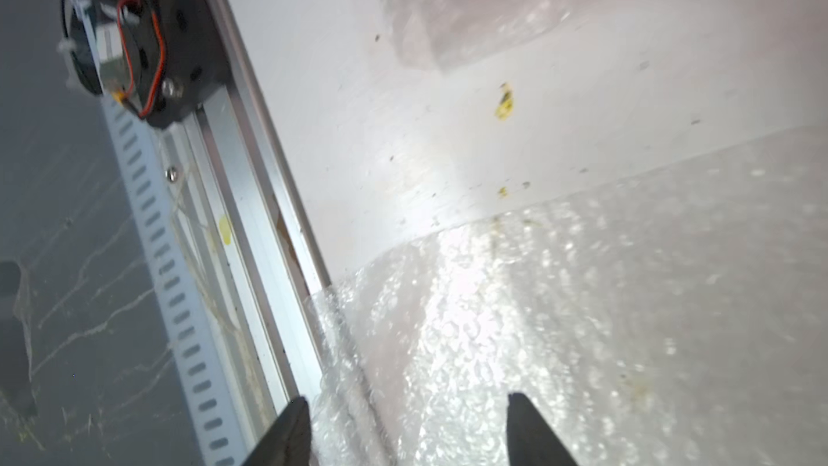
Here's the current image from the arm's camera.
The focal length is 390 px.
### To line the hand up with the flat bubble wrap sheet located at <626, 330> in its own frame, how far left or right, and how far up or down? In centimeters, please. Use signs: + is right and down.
8.5, 2.9

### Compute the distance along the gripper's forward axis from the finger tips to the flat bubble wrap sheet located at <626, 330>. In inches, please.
2.2

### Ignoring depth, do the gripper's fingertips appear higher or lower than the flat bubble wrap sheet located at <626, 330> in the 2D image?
lower

